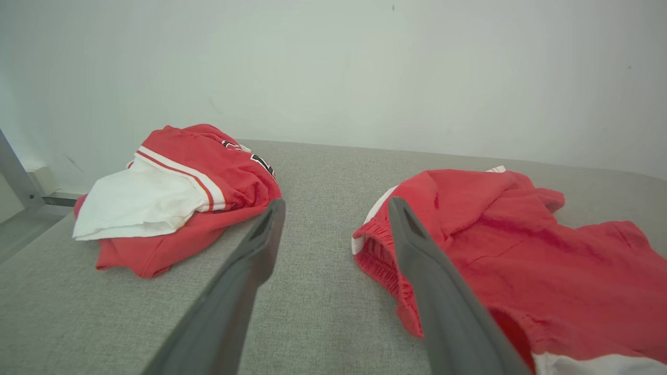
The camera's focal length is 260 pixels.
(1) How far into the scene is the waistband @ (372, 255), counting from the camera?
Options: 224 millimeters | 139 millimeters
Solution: 224 millimeters
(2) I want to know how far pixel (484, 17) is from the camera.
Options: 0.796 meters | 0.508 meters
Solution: 0.508 meters
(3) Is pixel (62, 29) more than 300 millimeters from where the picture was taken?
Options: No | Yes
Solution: Yes
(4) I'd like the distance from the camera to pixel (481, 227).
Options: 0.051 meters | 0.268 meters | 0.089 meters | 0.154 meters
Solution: 0.268 meters
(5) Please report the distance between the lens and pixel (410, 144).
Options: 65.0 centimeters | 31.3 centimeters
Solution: 65.0 centimeters
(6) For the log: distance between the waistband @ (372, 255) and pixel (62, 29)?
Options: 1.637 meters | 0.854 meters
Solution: 0.854 meters
